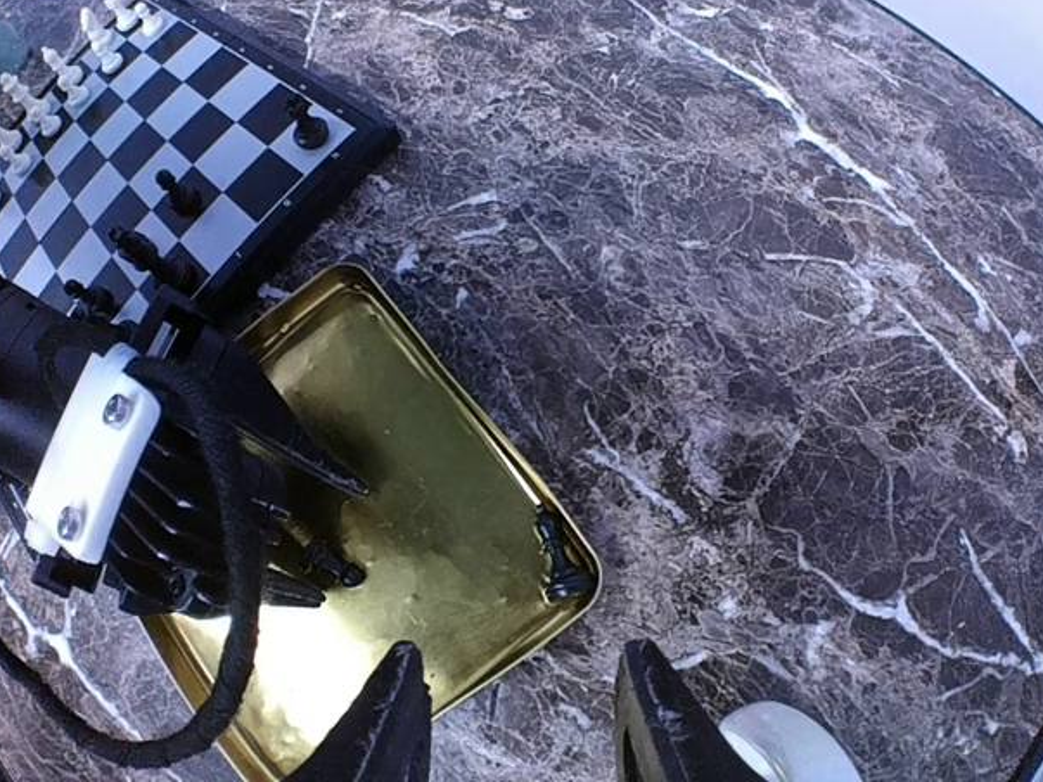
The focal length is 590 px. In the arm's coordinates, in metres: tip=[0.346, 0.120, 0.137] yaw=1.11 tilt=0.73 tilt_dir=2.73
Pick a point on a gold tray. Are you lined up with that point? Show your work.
Gold tray: at (445, 544)
Spot straight below the gripper: (538, 599)
Error right in the picture ≈ -0.036 m
Error up in the picture ≈ 0.021 m
Picture right, in the arm's axes = (cos(yaw), sin(yaw)) = (cos(1.11), sin(1.11)) = (0.445, 0.896)
Picture up, in the arm's axes = (-sin(yaw), cos(yaw)) = (-0.896, 0.445)
Move = error right × picture right + error up × picture up = -0.036 × (0.445, 0.896) + 0.021 × (-0.896, 0.445) = (-0.035, -0.023) m
Target = tip + move = (0.346, 0.120) + (-0.035, -0.023) = (0.311, 0.097) m
Distance to move = √((-0.035)² + (-0.023)²) = 0.042 m
Lined up (within 0.02 m)? 0.042 ≥ 0.02, so no
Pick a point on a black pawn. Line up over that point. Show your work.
Black pawn: at (312, 134)
Spot straight below the gripper: (538, 599)
Error right in the picture ≈ -0.105 m
Error up in the picture ≈ 0.202 m
Picture right, in the arm's axes = (cos(yaw), sin(yaw)) = (cos(1.11), sin(1.11)) = (0.445, 0.896)
Picture up, in the arm's axes = (-sin(yaw), cos(yaw)) = (-0.896, 0.445)
Move = error right × picture right + error up × picture up = -0.105 × (0.445, 0.896) + 0.202 × (-0.896, 0.445) = (-0.228, -0.004) m
Target = tip + move = (0.346, 0.120) + (-0.228, -0.004) = (0.118, 0.116) m
Distance to move = √((-0.228)² + (-0.004)²) = 0.228 m
Lined up before the move (within 0.02 m)? 0.228 ≥ 0.02, so no
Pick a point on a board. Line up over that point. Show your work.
Board: at (192, 106)
Spot straight below the gripper: (538, 599)
Error right in the picture ≈ -0.189 m
Error up in the picture ≈ 0.241 m
Picture right, in the arm's axes = (cos(yaw), sin(yaw)) = (cos(1.11), sin(1.11)) = (0.445, 0.896)
Picture up, in the arm's axes = (-sin(yaw), cos(yaw)) = (-0.896, 0.445)
Move = error right × picture right + error up × picture up = -0.189 × (0.445, 0.896) + 0.241 × (-0.896, 0.445) = (-0.300, -0.062) m
Target = tip + move = (0.346, 0.120) + (-0.300, -0.062) = (0.046, 0.058) m
Distance to move = √((-0.300)² + (-0.062)²) = 0.306 m
Lined up before the move (within 0.02 m)? 0.306 ≥ 0.02, so no
